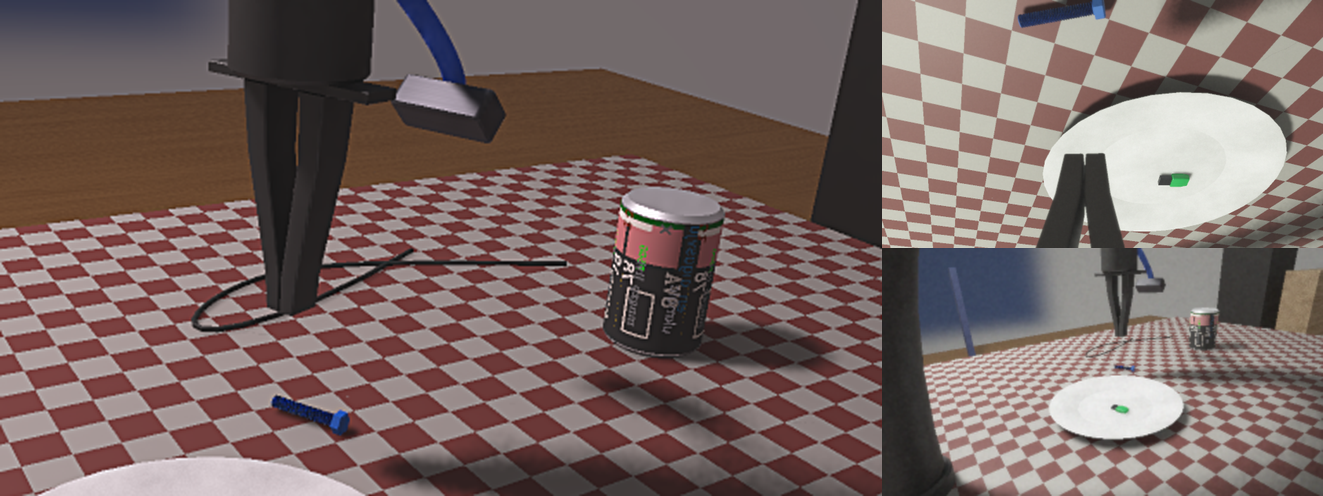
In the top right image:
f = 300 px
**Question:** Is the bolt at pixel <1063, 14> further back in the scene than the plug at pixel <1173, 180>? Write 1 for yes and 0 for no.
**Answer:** 0

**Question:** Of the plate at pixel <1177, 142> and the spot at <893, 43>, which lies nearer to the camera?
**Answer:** the spot at <893, 43>

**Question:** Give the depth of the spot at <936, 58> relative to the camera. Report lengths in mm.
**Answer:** 204 mm

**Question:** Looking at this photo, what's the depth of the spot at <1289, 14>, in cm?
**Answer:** 18.8 cm

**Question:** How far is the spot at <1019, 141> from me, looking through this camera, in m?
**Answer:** 0.268 m

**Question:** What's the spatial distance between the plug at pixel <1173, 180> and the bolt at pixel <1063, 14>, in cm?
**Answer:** 19.6 cm

